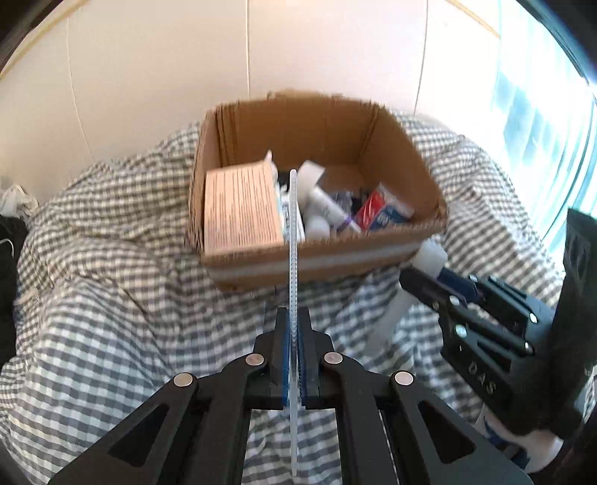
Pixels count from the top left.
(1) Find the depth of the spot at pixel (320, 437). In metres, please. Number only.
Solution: 0.191
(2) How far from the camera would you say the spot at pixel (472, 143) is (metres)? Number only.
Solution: 0.388
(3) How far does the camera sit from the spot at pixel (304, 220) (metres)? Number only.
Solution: 0.298
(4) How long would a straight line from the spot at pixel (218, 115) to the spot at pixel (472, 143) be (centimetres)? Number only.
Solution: 57.8
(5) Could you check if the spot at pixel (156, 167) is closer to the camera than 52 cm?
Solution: yes
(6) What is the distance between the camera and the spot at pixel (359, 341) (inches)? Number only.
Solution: 10.1
